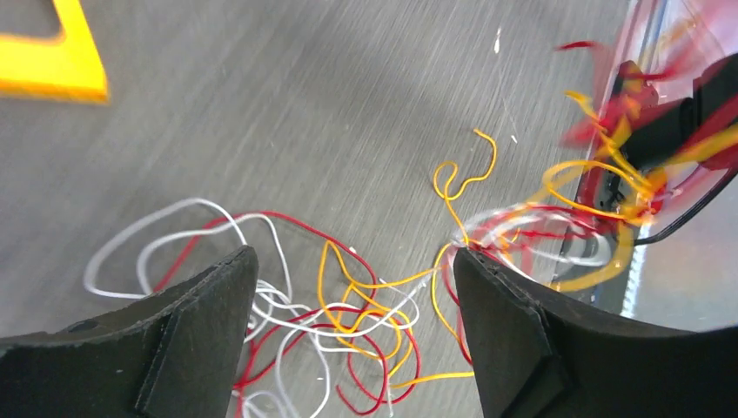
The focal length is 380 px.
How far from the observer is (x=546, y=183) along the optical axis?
348mm

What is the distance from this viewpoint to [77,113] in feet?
0.597

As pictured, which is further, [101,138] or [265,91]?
[265,91]

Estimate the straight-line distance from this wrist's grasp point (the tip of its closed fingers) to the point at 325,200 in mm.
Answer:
98

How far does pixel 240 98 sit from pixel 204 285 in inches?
5.91

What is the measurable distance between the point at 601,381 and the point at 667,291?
1.593ft

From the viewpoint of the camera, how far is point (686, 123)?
343mm

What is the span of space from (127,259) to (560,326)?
0.638 feet

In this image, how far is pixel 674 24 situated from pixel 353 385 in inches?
24.50

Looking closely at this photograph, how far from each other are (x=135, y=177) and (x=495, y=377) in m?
0.189

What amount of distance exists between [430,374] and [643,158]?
31.3 centimetres

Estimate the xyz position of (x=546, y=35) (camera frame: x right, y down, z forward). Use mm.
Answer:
(176, -174, 371)

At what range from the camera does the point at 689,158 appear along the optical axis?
350 millimetres

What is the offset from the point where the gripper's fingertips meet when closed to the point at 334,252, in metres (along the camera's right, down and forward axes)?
(-0.019, 0.009, 0.091)

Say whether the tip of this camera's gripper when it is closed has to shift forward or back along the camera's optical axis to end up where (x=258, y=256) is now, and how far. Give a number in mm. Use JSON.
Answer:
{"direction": "forward", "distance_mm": 68}

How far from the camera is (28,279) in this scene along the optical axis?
0.168m

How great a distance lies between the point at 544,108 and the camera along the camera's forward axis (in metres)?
0.358

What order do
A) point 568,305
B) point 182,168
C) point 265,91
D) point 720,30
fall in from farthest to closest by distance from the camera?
point 720,30
point 265,91
point 182,168
point 568,305

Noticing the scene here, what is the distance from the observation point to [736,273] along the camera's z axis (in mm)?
526

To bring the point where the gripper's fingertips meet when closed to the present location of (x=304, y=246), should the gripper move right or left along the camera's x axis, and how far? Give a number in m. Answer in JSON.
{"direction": "left", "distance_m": 0.037}

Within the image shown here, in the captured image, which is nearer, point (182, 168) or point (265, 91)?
point (182, 168)

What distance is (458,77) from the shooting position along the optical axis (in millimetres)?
307

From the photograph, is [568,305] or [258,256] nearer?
[568,305]

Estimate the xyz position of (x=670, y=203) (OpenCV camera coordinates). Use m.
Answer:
(0.368, -0.008, 0.454)

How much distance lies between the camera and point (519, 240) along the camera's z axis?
324mm

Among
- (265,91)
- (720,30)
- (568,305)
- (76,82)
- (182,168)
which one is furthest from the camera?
(720,30)

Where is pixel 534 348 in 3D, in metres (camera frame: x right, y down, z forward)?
(0.037, 0.031, 0.083)
